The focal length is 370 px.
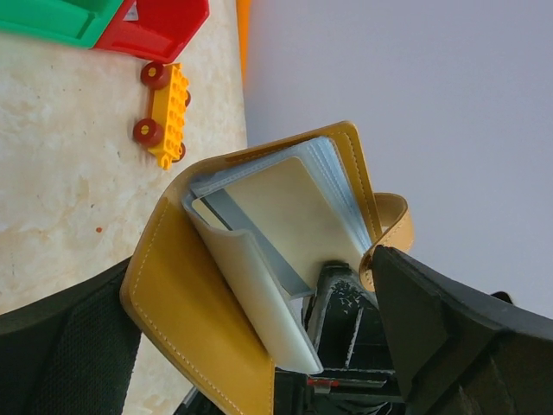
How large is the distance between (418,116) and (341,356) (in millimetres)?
554

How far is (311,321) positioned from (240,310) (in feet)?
0.204

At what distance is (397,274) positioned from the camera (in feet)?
0.401

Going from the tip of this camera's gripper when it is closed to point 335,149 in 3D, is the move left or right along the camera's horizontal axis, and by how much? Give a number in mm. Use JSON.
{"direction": "right", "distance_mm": 28}

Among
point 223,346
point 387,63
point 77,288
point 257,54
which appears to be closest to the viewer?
point 77,288

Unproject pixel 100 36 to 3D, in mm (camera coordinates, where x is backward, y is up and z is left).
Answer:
(-269, 125, 129)

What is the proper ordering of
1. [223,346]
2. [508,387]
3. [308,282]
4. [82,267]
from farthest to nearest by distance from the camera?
[82,267], [308,282], [223,346], [508,387]

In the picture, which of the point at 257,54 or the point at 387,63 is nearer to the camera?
the point at 387,63

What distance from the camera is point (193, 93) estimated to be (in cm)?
49.8

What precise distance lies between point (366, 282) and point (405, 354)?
0.220 feet

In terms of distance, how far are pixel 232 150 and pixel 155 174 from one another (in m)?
0.240

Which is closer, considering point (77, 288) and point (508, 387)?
point (508, 387)

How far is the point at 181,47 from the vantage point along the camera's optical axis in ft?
1.219

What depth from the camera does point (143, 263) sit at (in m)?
0.115

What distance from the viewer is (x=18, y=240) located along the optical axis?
24.6cm

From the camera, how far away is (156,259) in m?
0.123

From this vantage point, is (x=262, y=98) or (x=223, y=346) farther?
(x=262, y=98)

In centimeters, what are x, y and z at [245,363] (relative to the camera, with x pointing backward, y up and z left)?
(-16.1, -6.8, 1.3)

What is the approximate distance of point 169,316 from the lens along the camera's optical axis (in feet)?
0.397

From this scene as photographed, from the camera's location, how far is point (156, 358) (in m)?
0.402

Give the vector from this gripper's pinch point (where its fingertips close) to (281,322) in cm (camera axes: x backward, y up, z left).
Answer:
(-1.5, -3.1, -0.5)

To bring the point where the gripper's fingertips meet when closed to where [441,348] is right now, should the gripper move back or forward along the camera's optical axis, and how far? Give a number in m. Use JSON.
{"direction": "back", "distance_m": 0.056}

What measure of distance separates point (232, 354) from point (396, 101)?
626 millimetres

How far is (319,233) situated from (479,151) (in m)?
0.595

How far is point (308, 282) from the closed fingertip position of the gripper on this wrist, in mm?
58

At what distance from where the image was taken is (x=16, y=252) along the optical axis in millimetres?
245

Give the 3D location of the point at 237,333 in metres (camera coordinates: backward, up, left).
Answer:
(-0.163, -0.055, 0.017)
